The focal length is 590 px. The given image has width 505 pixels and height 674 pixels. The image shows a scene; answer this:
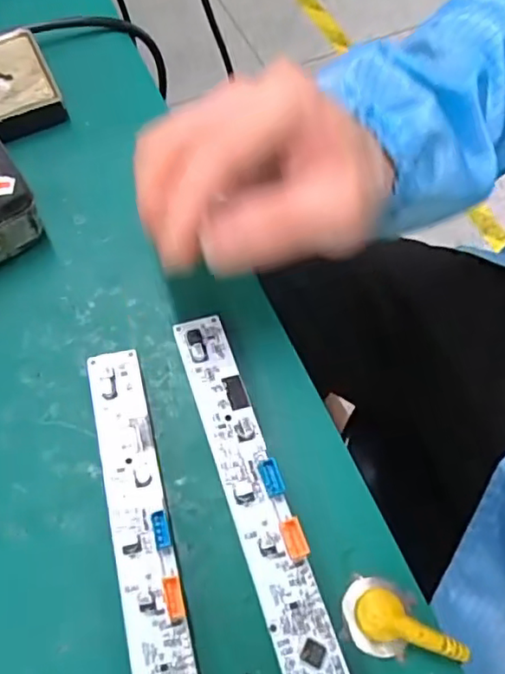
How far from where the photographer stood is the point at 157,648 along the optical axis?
0.205 meters

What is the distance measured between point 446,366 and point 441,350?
0.048 feet

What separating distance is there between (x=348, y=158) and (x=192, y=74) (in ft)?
4.143

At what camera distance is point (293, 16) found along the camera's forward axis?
4.514 feet

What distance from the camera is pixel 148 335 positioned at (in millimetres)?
266

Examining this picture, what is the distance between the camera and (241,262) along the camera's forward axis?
20.9 cm

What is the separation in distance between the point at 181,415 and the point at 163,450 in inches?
0.67

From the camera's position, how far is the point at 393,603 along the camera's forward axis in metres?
0.218

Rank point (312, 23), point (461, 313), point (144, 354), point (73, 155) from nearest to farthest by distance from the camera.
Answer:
point (144, 354) < point (73, 155) < point (461, 313) < point (312, 23)

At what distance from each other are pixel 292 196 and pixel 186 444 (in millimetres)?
109

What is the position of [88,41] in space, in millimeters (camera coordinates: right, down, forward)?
(-101, -182, 345)

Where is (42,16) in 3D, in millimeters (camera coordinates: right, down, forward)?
(-147, -224, 387)

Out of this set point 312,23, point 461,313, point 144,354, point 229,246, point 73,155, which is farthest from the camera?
point 312,23

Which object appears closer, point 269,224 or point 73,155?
point 269,224

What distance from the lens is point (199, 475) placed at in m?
0.241

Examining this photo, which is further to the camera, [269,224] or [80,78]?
[80,78]

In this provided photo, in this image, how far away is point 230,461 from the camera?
9.22 inches

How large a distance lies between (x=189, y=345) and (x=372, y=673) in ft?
0.446

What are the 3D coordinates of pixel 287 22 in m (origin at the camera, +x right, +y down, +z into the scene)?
(0.078, -0.746, 1.378)

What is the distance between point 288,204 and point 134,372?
0.094 m

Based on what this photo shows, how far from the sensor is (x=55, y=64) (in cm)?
33.2

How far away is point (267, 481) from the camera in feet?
0.761

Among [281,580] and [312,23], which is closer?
[281,580]
